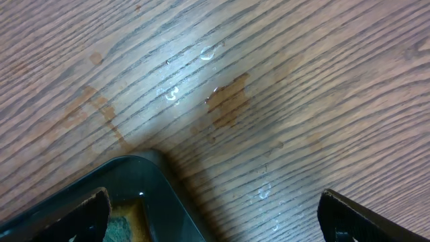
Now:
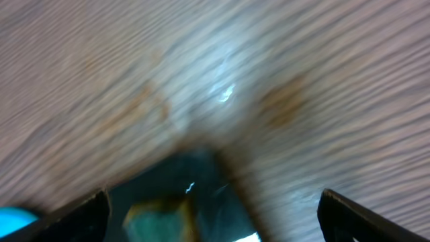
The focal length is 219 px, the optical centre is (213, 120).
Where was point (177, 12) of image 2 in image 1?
[119, 8]
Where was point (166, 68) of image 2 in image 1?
[110, 67]
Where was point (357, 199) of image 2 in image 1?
[303, 190]
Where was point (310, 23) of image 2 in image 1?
[251, 23]
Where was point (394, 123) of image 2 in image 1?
[330, 116]
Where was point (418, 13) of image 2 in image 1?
[343, 17]
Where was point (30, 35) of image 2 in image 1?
out of view
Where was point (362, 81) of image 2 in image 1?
[301, 78]
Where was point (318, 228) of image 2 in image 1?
[269, 222]
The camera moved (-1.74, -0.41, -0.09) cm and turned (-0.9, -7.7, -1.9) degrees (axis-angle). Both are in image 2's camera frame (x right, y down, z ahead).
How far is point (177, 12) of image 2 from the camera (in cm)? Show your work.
Match in image 1: (119, 8)
Lens distortion: small
With the camera's turn undone = (119, 8) rotated by (0.9, 7.7, 1.9) degrees = (155, 6)
Shift in x = 155 - 177 = -22 px
Pixels from centre = 155 - 213 = -58 px
Depth = (focal length · move right - pixels from centre · move ahead) / shift = (219 · (-1.74) - (-58) · (-0.09)) / (-22) = (-381.06 - 5.22) / (-22) = -386.28 / (-22) = 17.6 cm
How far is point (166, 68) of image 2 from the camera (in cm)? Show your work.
Match in image 1: (110, 67)
Lens distortion: small
With the camera's turn undone = (110, 67) rotated by (0.9, 7.7, 1.9) degrees = (145, 63)
Shift in x = 145 - 166 = -21 px
Pixels from centre = 145 - 213 = -68 px
Depth = (focal length · move right - pixels from centre · move ahead) / shift = (219 · (-1.74) - (-68) · (-0.09)) / (-21) = (-381.06 - 6.12) / (-21) = -387.18 / (-21) = 18.4 cm
